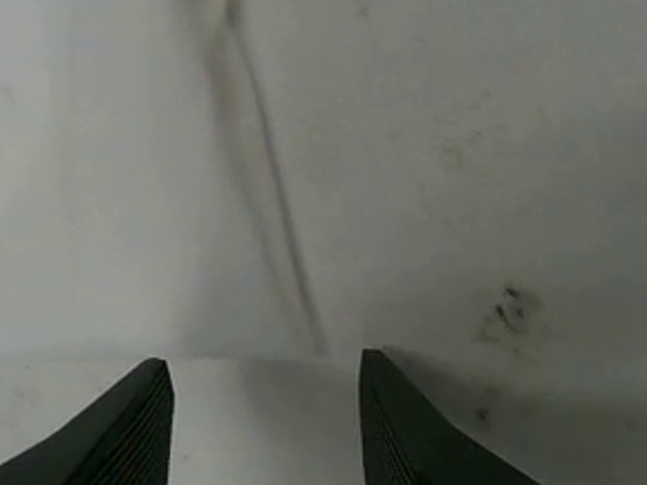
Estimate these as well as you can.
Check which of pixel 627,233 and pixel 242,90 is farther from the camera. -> Pixel 242,90.
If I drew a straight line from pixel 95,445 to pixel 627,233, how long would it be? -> 2.9 inches.
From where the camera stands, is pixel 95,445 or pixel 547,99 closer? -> Pixel 95,445.
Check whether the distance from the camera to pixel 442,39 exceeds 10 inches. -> Nope.
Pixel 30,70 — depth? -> 7.5 inches.
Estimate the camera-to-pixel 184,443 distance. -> 7.2 inches.
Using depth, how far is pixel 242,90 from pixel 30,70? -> 2.4 inches.
